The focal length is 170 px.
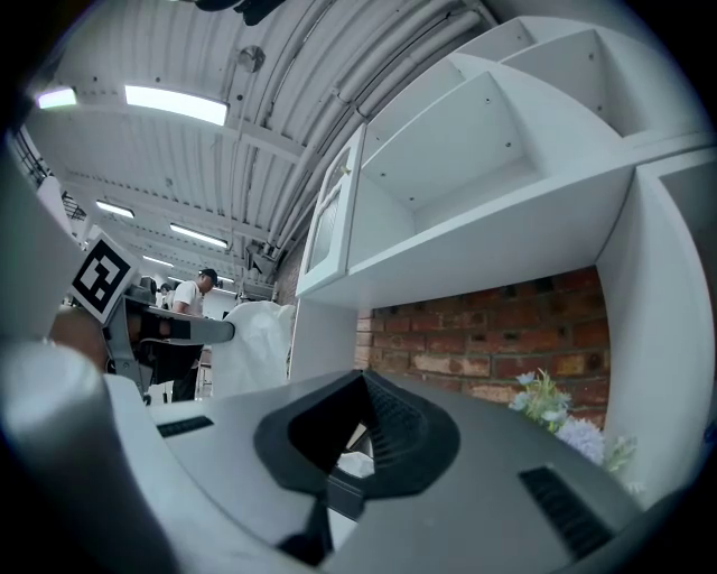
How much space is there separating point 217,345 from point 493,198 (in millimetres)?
597

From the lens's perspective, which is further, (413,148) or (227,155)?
(227,155)

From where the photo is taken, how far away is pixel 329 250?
1.206 ft

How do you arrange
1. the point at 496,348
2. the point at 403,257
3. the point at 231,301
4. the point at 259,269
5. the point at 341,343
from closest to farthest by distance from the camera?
the point at 403,257
the point at 496,348
the point at 341,343
the point at 259,269
the point at 231,301

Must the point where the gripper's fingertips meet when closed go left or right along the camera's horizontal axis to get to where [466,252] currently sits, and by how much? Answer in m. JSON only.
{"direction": "right", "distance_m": 0.145}

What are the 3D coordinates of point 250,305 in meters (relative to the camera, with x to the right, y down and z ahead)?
(-0.139, 0.022, 0.191)

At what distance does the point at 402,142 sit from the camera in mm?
319

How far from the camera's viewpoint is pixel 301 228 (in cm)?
223.6

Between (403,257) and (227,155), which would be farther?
(227,155)

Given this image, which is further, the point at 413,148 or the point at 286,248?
the point at 286,248

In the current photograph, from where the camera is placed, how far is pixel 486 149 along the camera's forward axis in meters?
0.282

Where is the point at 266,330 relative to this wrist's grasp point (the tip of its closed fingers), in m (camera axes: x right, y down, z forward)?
(-0.103, -0.004, 0.073)

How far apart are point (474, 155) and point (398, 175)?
0.205 m

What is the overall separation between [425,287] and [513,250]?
7.34 inches

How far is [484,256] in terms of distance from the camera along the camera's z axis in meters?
0.199

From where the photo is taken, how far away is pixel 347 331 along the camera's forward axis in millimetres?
613

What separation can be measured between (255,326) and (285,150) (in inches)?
70.39

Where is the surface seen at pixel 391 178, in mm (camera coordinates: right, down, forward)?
(86, -306, 423)

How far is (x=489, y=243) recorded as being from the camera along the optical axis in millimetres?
173

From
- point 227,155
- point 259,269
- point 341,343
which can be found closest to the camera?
point 341,343

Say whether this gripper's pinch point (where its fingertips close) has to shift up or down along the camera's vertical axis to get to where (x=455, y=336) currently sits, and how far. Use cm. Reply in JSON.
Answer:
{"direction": "down", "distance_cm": 7.4}

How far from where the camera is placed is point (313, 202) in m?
1.670

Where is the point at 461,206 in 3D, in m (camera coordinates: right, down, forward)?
(0.274, -0.223, 0.399)

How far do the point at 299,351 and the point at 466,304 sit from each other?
501 millimetres

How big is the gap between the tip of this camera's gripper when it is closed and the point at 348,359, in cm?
53.0

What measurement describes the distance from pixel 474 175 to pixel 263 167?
2.206 metres

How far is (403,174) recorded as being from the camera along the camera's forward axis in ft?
1.325
